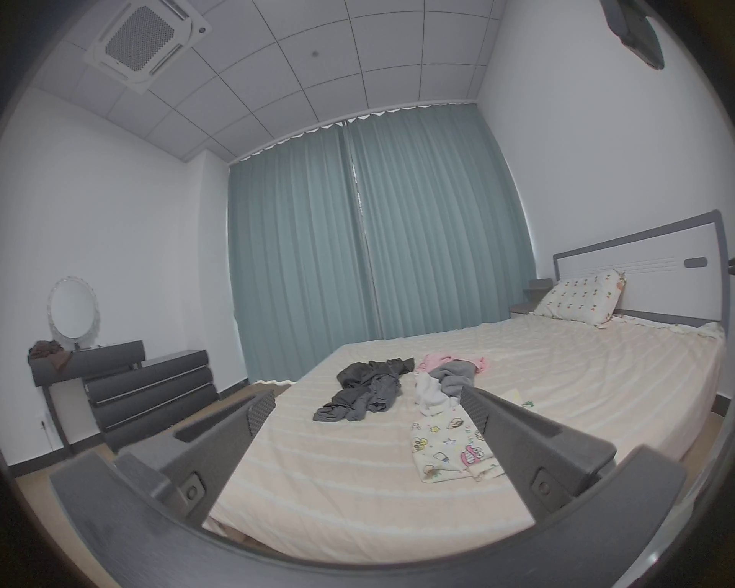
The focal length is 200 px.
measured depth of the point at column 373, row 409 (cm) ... 60
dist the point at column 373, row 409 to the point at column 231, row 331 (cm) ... 206
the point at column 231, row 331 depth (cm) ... 195
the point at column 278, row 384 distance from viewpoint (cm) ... 201
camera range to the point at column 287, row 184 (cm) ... 199
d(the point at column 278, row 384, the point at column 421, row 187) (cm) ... 259
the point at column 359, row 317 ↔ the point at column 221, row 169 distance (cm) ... 259
